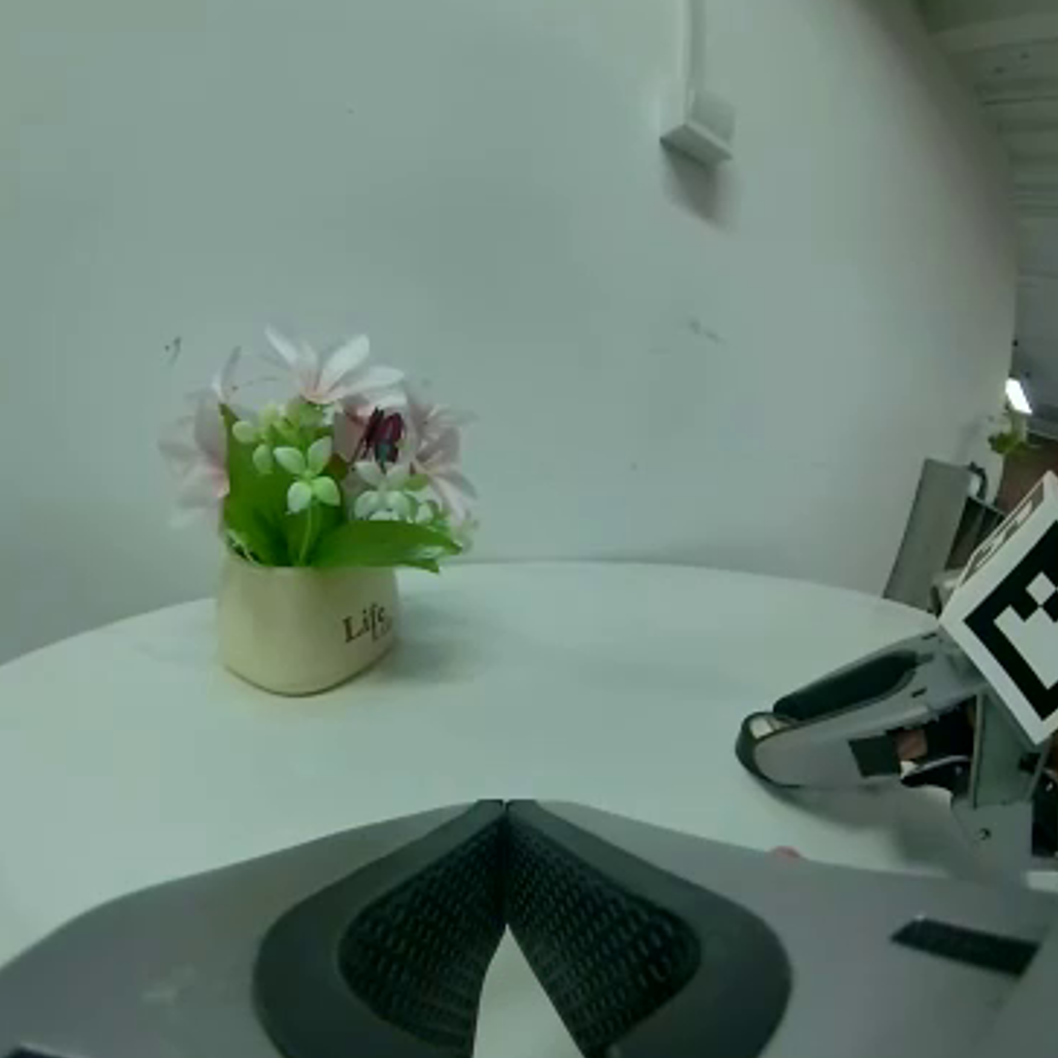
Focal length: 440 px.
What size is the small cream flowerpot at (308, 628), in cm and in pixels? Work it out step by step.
Actual size: about 10.8 cm
Edge pixels: (219, 621), (393, 635)
Apparent size = sqrt((393 - 219)^2 + (635 - 621)^2) = 175 px
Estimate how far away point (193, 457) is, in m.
0.185
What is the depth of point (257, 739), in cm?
20.9
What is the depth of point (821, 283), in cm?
51.4
